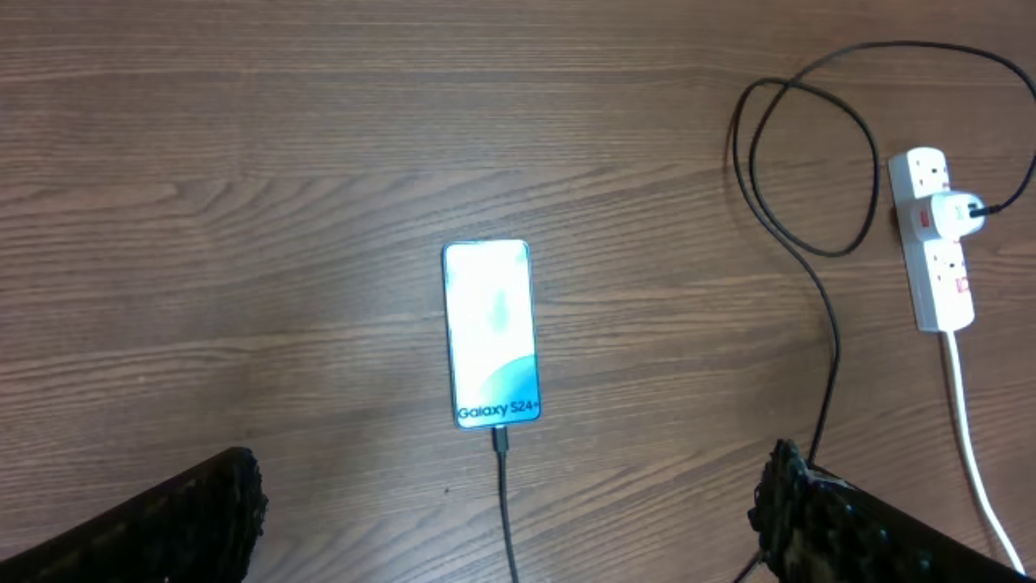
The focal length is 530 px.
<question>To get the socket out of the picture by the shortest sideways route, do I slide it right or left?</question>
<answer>right</answer>
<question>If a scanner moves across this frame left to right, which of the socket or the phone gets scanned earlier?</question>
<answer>the phone</answer>
